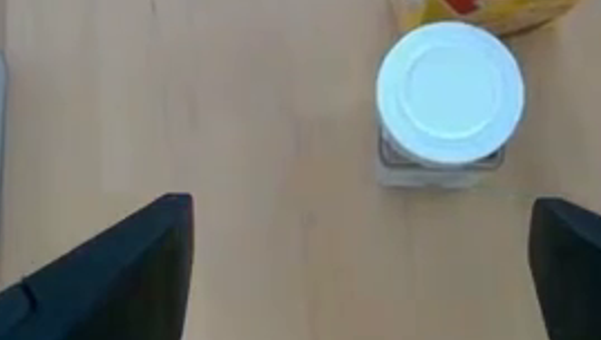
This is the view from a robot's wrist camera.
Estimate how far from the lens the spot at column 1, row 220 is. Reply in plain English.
Maybe 33.9 centimeters.
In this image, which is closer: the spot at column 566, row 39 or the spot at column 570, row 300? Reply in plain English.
The spot at column 570, row 300 is in front.
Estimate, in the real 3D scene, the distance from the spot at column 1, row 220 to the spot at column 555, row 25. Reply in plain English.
Somewhere around 27.2 centimeters.
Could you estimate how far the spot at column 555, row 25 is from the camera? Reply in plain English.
Somewhere near 32.6 centimeters.
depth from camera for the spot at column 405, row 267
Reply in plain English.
The camera is 32.1 centimeters from the spot at column 405, row 267.
